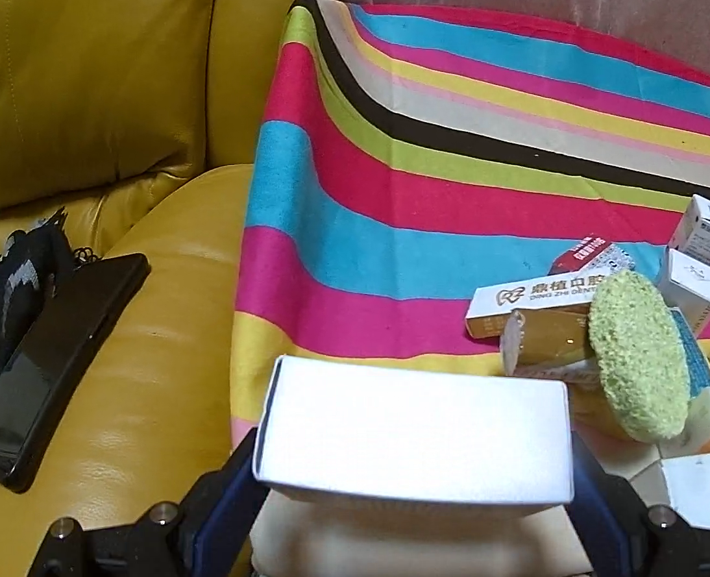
Question: distance from camera to point (570, 368)? Report lengths in cm.
Answer: Roughly 13.8cm.

Question: Tell me which of point (178, 561) and point (333, 474) sits nearer to the lens.
Answer: Point (178, 561).

Question: Would you say point (546, 365) is behind point (432, 145), depth-wise, from the camera's view?
Answer: No.

Question: What's the depth of point (676, 96) in this frame? Report lengths in cm.
Answer: Roughly 40.2cm.

Question: Point (411, 15) is how far from the camera? Report lengths in cm.
Answer: Roughly 44.0cm.

